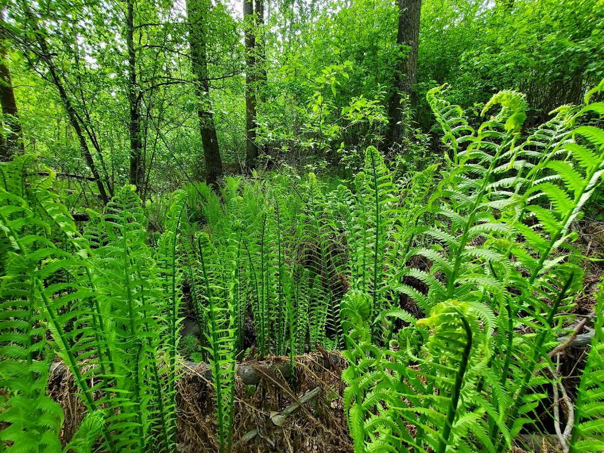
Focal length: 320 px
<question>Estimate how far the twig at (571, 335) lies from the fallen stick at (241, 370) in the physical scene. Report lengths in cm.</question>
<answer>98.7 cm</answer>
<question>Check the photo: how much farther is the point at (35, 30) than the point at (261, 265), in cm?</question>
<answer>32.1 cm</answer>
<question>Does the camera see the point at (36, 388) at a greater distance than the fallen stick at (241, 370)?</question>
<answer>nope</answer>
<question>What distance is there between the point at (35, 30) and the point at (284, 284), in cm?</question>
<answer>167.0 cm</answer>
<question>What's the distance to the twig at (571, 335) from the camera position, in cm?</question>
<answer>90.3 cm</answer>
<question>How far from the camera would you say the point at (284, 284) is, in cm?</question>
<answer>115.3 cm</answer>
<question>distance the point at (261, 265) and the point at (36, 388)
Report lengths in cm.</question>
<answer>68.3 cm</answer>
